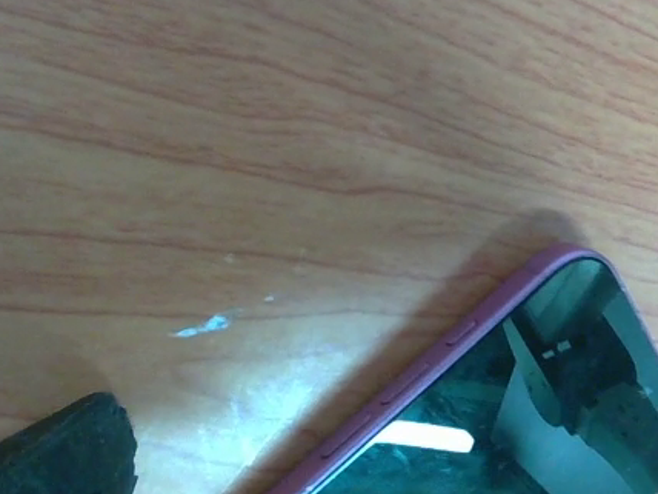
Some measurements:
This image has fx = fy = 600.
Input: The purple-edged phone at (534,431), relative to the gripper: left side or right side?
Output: right
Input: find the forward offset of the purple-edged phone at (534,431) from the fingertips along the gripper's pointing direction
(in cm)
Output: 2.3
